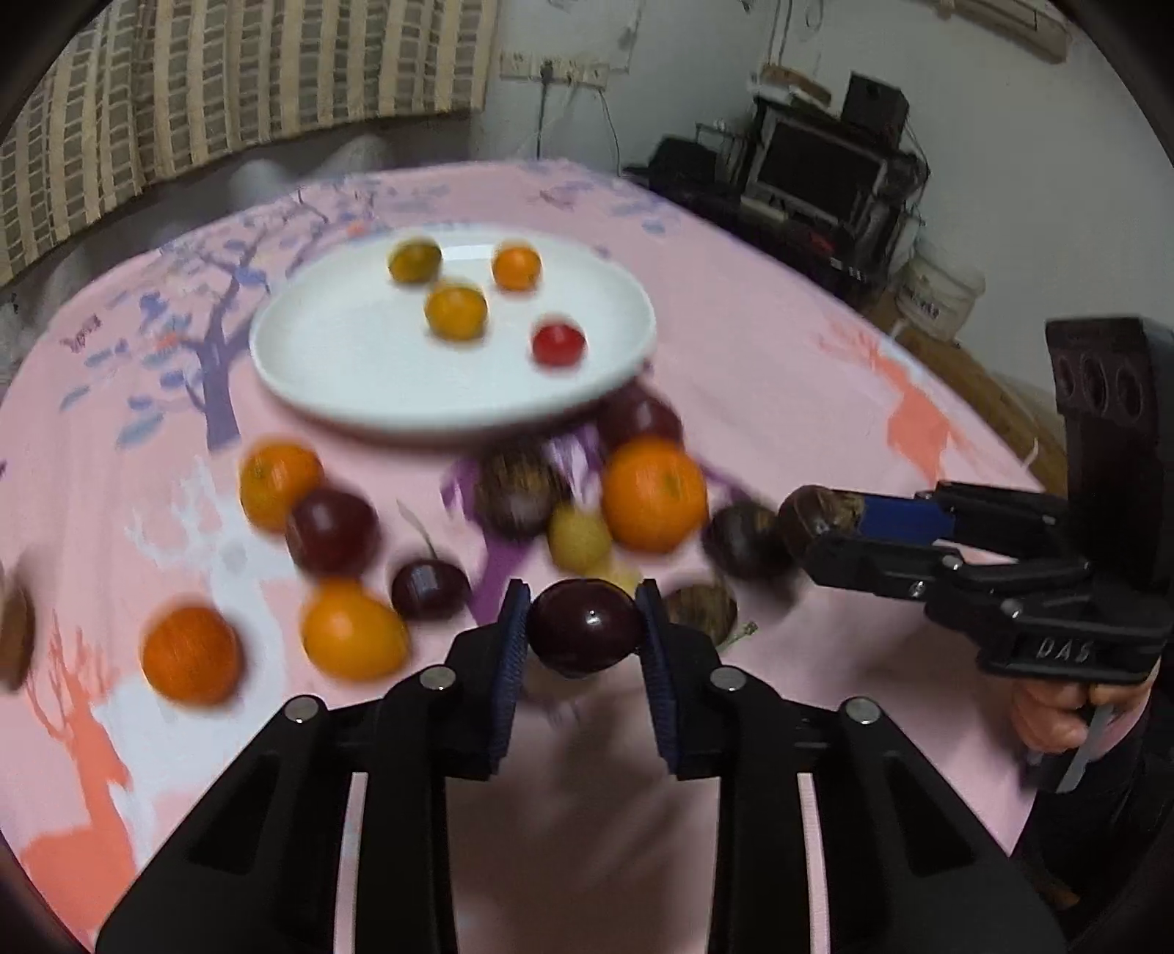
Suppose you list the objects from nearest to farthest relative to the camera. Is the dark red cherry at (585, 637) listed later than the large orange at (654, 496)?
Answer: no
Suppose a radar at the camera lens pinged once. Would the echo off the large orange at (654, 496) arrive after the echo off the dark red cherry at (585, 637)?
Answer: yes
